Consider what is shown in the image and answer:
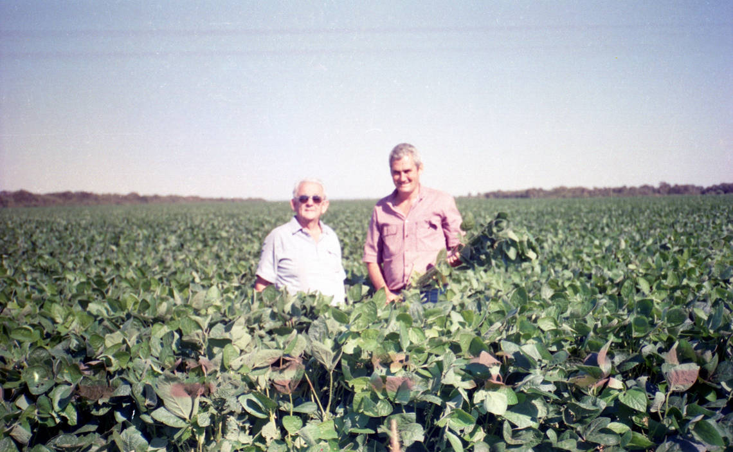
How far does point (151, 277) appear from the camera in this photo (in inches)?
125

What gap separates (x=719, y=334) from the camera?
1.52 m

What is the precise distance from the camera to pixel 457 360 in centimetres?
144

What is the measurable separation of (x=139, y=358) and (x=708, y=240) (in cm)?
701

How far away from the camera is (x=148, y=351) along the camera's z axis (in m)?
1.69

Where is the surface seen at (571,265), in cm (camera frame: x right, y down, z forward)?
(195, 38, 388)

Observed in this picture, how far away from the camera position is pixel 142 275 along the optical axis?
344 centimetres

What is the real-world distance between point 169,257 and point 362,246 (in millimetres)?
6606

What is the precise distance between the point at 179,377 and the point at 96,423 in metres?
0.54

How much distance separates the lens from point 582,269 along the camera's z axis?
3.57m

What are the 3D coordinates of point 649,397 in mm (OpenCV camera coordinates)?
(1008, 611, 1457)

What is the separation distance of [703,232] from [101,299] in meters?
9.58

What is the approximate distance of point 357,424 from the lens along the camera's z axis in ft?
4.73

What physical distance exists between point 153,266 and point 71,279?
235 cm

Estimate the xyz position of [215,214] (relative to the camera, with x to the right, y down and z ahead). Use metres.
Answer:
(-11.18, -0.88, 30.17)

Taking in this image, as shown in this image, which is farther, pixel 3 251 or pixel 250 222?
pixel 250 222

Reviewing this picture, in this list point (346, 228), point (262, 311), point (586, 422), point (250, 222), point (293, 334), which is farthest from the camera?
point (250, 222)

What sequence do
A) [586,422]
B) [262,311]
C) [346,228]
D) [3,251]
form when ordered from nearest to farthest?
[586,422]
[262,311]
[3,251]
[346,228]

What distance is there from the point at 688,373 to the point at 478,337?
681mm

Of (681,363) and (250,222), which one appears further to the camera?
(250,222)

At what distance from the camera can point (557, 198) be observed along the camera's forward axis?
211ft

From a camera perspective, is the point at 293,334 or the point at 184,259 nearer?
the point at 293,334

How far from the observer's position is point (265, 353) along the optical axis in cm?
158
